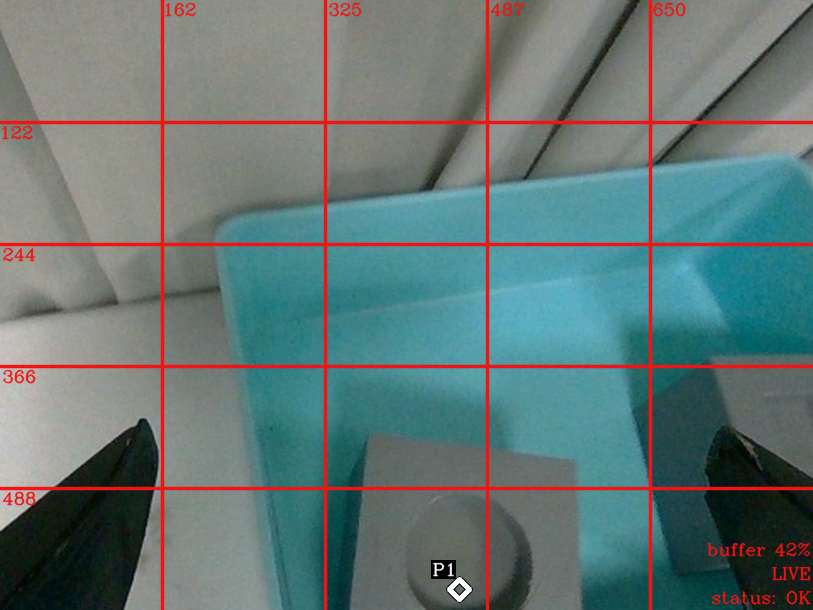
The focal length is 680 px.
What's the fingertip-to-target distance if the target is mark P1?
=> Around 0.190 m, I'd say.
